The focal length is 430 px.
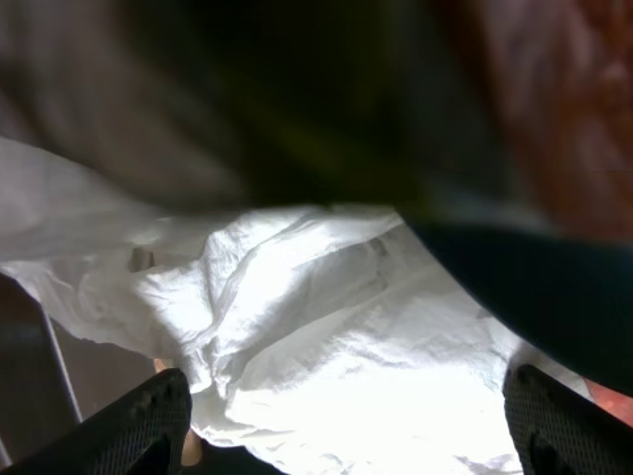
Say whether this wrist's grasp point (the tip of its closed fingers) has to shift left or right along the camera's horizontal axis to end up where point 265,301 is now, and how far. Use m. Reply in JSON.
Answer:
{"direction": "left", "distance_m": 0.017}

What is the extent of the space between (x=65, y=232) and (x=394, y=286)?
0.063 metres

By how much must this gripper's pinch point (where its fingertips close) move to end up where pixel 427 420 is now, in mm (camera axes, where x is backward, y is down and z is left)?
(-5, 10, -20)

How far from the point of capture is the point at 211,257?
86 millimetres

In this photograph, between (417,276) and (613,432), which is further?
(417,276)

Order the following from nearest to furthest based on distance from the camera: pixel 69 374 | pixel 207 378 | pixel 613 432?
1. pixel 613 432
2. pixel 207 378
3. pixel 69 374

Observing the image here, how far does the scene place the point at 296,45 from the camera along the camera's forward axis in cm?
8.2

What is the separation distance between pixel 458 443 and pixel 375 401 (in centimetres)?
2.6

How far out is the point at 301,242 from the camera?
0.297 ft

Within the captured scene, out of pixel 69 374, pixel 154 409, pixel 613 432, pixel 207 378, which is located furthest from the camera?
pixel 69 374

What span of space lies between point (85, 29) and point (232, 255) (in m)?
0.051

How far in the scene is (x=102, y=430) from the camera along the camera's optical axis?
0.068 m

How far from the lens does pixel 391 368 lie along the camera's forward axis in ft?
0.298

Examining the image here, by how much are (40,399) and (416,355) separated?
0.109m

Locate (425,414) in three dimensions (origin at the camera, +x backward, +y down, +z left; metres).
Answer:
(-0.099, 0.042, -0.026)

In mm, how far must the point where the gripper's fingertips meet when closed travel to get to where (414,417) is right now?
20

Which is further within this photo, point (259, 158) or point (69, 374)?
point (69, 374)

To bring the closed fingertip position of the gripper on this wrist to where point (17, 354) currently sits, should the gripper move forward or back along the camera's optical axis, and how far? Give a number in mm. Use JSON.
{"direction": "forward", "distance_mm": 25}

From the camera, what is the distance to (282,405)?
100 mm

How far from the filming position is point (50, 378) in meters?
0.125

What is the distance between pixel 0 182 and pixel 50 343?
0.208 ft

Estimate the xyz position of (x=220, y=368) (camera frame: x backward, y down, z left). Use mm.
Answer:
(-102, 31, 22)

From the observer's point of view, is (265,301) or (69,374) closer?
(265,301)

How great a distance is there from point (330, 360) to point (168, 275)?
0.123 ft

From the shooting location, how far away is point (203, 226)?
8.3 centimetres

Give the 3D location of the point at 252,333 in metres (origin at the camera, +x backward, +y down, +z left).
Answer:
(-0.098, 0.022, 0.014)

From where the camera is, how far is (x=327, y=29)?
0.080 m
